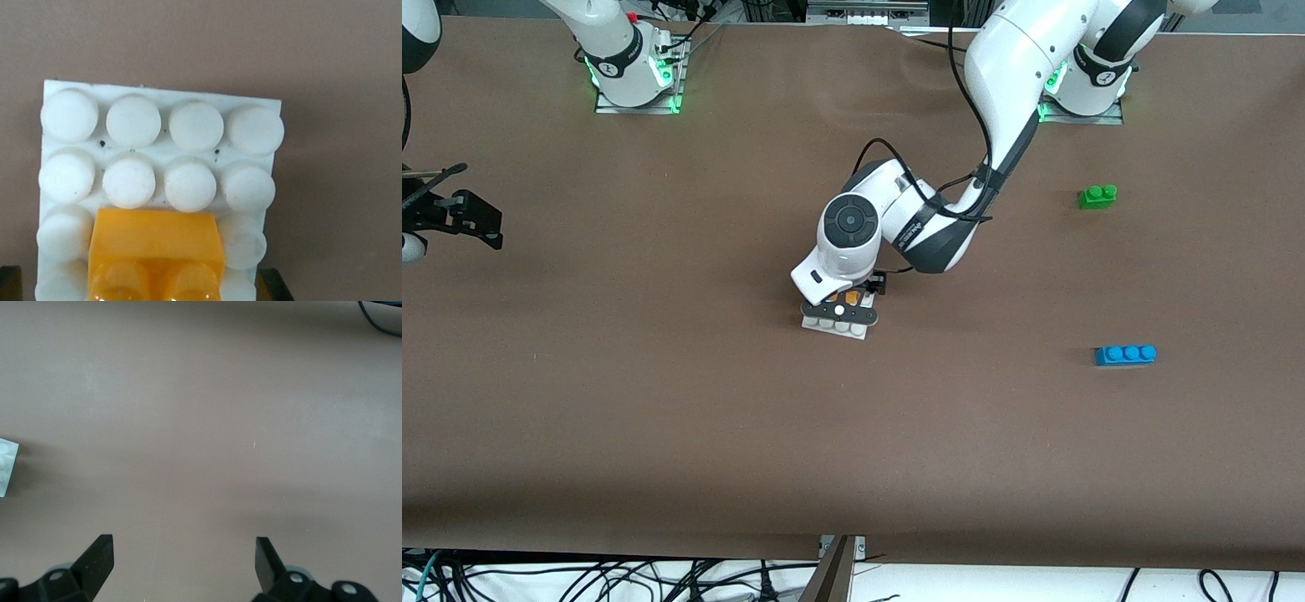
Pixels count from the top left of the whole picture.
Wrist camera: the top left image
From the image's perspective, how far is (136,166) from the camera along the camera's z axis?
199mm

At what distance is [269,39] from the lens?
216mm

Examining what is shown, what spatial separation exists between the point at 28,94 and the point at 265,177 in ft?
0.433

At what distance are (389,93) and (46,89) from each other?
0.629ft

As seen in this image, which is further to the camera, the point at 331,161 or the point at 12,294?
the point at 331,161

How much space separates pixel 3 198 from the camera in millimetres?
214

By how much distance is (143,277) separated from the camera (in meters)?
0.176

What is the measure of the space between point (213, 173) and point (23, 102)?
10.9 centimetres

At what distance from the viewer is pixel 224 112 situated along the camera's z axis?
0.694 ft

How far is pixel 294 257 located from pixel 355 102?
0.100m

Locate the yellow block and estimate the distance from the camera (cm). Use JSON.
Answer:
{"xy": [157, 260], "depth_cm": 18.2}

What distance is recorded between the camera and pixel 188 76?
0.214 m

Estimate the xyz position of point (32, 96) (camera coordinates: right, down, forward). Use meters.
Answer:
(-0.090, -0.029, 0.203)

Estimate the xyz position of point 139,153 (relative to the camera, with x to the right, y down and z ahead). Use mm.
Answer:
(-33, 1, 211)

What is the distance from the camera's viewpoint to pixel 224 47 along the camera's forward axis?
213 mm

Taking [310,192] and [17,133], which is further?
[310,192]

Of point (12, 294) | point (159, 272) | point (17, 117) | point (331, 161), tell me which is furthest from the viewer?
point (331, 161)

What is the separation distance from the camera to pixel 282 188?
24.0cm
